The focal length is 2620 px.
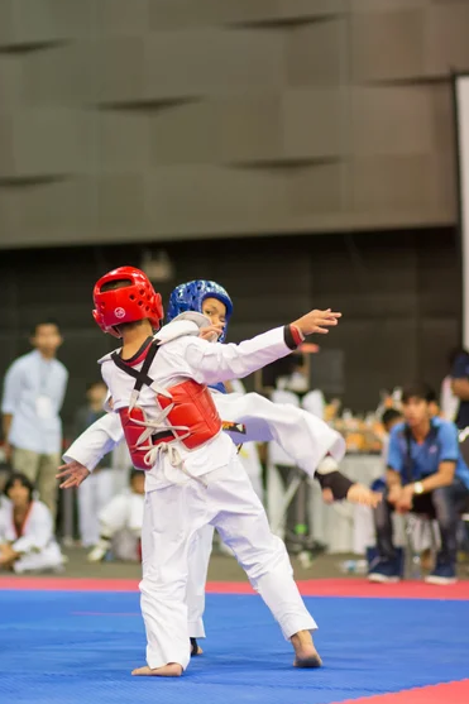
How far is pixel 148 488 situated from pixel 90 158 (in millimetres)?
17429

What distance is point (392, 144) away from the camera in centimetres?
2366

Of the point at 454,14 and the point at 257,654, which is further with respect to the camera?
the point at 454,14

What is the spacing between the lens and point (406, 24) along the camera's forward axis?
2334 cm

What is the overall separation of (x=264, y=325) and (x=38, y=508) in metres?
9.19

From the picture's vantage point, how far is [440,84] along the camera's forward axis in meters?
23.4

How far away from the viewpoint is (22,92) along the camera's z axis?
2570cm

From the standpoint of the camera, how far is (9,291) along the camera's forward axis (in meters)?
27.4

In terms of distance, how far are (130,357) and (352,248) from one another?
1705 cm

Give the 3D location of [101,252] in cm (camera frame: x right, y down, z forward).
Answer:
(-134, -101, 2647)

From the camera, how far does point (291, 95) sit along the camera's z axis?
79.4ft

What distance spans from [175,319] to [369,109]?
15505 millimetres

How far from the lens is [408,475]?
15.3m

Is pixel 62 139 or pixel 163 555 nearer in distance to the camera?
pixel 163 555

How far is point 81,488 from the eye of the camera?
22.0 m

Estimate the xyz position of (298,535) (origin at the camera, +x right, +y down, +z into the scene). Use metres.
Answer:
(0.46, 1.30, 18.64)

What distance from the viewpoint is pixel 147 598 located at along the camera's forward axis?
7.91 metres

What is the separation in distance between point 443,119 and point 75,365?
17.8ft

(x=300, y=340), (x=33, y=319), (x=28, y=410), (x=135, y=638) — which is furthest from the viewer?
(x=33, y=319)

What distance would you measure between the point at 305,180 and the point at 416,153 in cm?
116

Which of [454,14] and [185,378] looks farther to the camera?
[454,14]

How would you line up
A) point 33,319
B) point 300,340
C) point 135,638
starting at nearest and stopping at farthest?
point 300,340
point 135,638
point 33,319

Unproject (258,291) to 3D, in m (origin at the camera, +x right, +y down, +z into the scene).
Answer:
(0.24, -0.60, 26.01)
